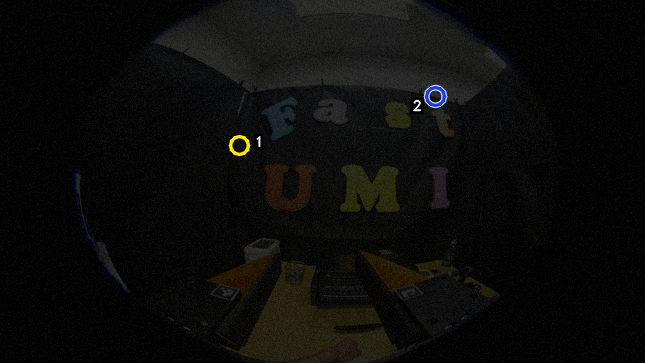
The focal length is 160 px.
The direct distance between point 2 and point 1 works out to 153.7 centimeters.
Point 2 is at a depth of 85.8 centimeters.
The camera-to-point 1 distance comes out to 90.7 centimeters.
